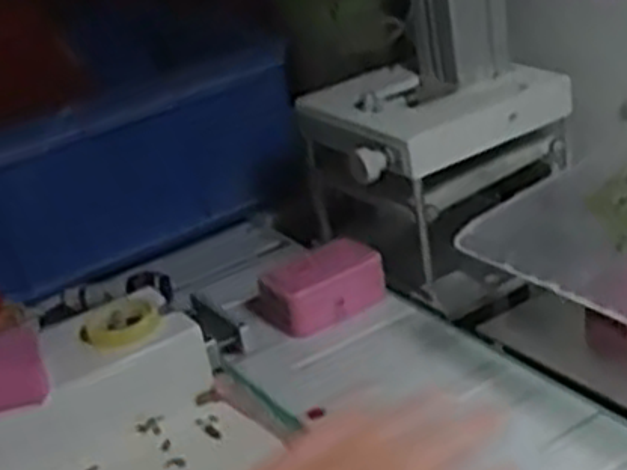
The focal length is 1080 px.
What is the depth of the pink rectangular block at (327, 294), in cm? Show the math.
Endpoints: (255, 312), (380, 256)
Physical span ≈ 8.5 cm
Apparent span = √((380 − 255)² + (312 − 256)²) = 137 px
Depth = focal length × physical span / apparent span = 1080 × 8.5 / 137 = 67.0 cm
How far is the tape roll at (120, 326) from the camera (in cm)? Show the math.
Endpoints: (81, 336), (158, 310)
Physical span ≈ 4.6 cm
Apparent span = √((158 − 81)² + (336 − 310)²) = 81 px
Depth = focal length × physical span / apparent span = 1080 × 4.6 / 81 = 61.3 cm
